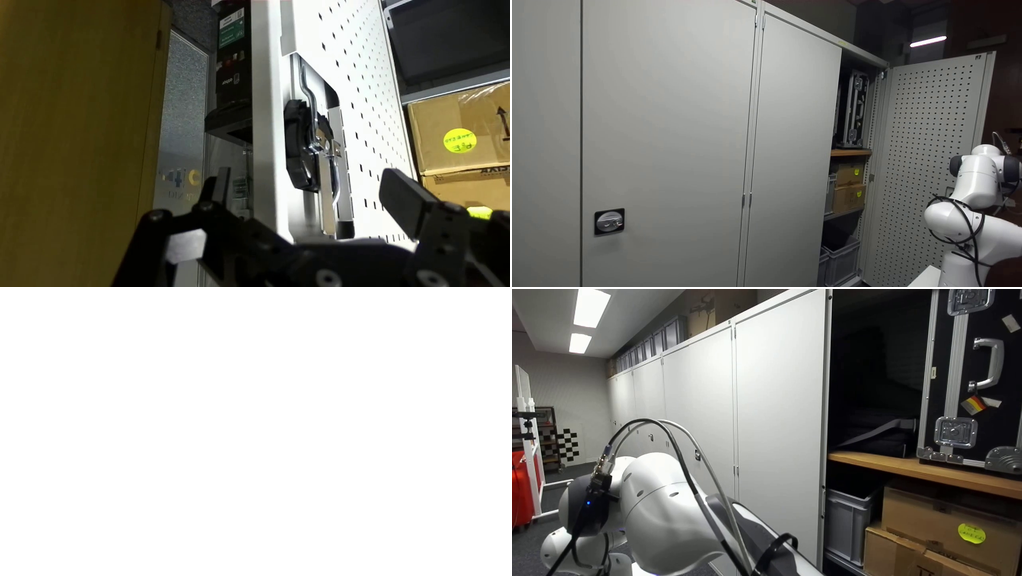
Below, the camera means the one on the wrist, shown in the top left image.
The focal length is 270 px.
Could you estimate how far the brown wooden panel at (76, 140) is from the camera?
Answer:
It's about 88.6 cm away.
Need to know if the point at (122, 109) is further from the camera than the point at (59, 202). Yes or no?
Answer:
yes
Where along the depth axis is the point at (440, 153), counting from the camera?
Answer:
I'd estimate 68.5 cm.
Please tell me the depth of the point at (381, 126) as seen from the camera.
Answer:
The camera is 44.6 cm from the point at (381, 126).
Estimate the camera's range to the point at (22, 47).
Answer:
81.7 cm from the camera.
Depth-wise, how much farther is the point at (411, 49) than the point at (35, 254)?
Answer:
59.2 cm more distance.
